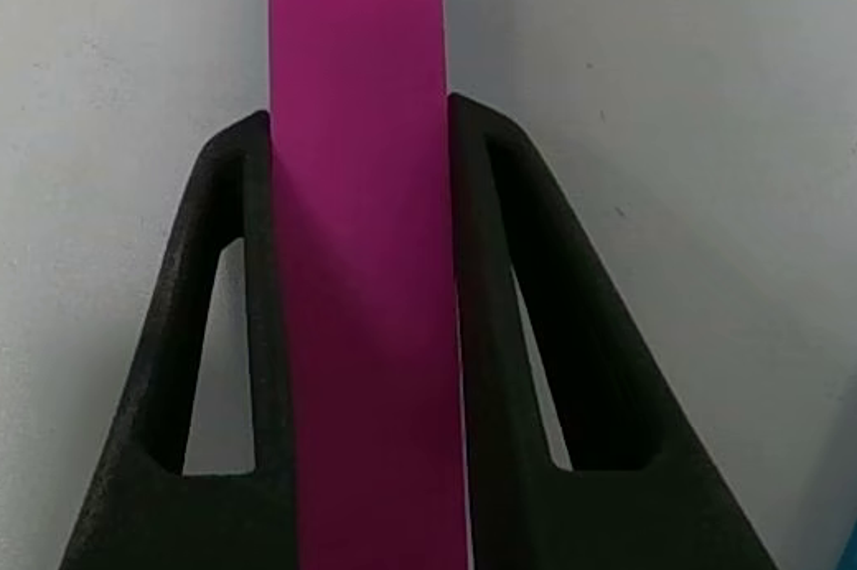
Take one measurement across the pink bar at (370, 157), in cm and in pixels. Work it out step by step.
Actual size ≈ 1.9 cm
Endpoints: (273, 162), (447, 154)
Size in the image = sqrt((447 - 273)^2 + (162 - 154)^2) = 174 px
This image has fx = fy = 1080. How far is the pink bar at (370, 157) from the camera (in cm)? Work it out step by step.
Depth = focal length * actual size / size in the image = 1080 * 1.9 / 174 = 11.8 cm
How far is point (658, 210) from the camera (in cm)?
12.8
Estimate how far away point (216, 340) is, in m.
0.129
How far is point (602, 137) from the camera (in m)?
0.130
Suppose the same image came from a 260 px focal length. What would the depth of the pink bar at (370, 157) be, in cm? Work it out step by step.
Depth = focal length * actual size / size in the image = 260 * 1.9 / 174 = 2.8 cm
